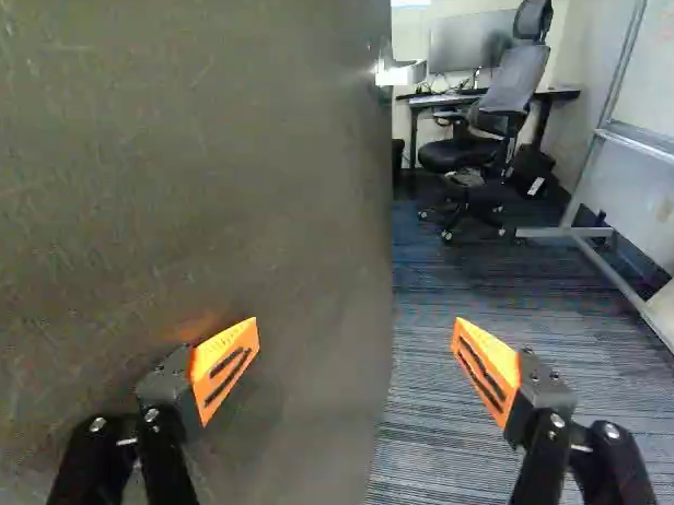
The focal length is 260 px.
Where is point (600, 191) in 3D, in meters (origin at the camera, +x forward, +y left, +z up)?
(1.626, -1.730, 0.401)

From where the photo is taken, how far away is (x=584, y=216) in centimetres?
172.5

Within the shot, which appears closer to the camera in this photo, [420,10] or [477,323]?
[477,323]

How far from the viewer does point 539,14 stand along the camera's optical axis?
132.0 centimetres

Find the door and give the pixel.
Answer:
[186,157]

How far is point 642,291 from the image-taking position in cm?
117.9

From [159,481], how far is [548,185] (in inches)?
111.62

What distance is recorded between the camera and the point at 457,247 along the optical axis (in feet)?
5.55

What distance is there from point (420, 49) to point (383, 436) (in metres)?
2.85

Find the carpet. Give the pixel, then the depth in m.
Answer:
[437, 443], 0.805 m

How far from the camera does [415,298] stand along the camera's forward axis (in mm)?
1363

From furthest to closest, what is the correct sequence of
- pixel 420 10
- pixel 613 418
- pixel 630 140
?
pixel 420 10, pixel 630 140, pixel 613 418

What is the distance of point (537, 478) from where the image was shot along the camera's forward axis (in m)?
0.08

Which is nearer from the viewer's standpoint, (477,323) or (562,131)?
(477,323)

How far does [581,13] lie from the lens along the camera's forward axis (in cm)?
178.4

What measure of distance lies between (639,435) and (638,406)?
11.3cm

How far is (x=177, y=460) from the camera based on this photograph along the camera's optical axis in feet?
0.29

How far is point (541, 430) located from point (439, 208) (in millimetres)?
2277

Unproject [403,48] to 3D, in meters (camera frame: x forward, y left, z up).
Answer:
(2.324, -0.579, 1.776)
